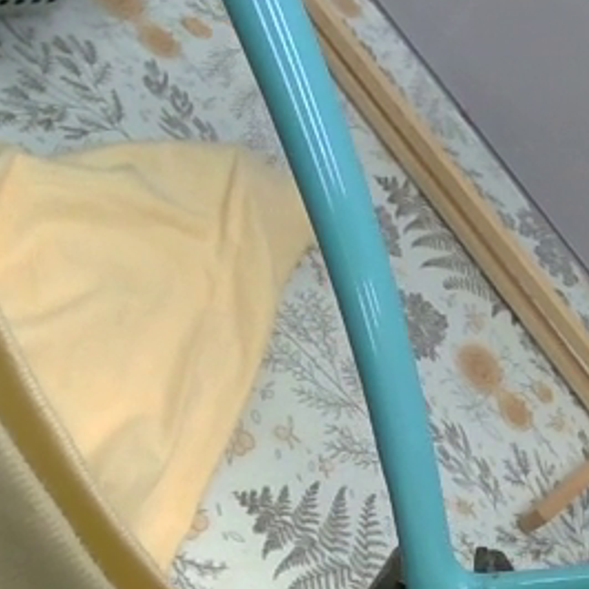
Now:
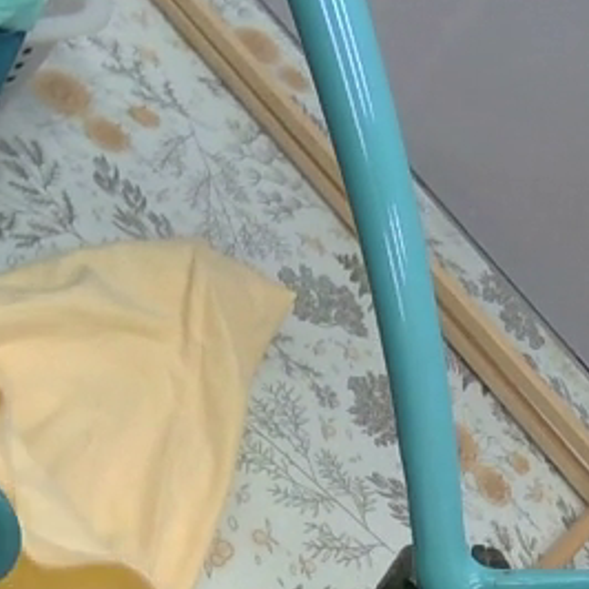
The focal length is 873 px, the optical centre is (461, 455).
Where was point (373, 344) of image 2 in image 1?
[405, 264]
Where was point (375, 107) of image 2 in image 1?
moved
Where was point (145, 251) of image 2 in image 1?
[188, 152]
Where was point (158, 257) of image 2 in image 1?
[201, 160]
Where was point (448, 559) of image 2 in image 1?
moved
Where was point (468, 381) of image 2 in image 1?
[498, 310]
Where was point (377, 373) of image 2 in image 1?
[406, 296]
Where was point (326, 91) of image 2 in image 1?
moved
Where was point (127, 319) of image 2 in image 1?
[166, 212]
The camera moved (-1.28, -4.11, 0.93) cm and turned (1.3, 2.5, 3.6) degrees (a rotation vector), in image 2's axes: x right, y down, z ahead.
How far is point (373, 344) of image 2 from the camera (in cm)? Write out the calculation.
Match in image 1: (405, 264)
Lens distortion: small
With the camera's turn undone = (405, 264) rotated by (-1.3, -2.5, -3.6) degrees = (356, 289)
Shift in y = 289 - 344 = -55 px
Pixels from centre = 289 - 455 = -166 px
Depth = (focal length * move down - pixels from centre * move ahead) / shift = (873 * (-4.11) - (-166) * 0.93) / (-55) = (-3588.03 - (-154.38)) / (-55) = -3433.65 / (-55) = 62.4 cm
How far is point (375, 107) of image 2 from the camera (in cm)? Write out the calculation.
Match in image 1: it moved, so can't triangulate
Depth: about 9.0 cm
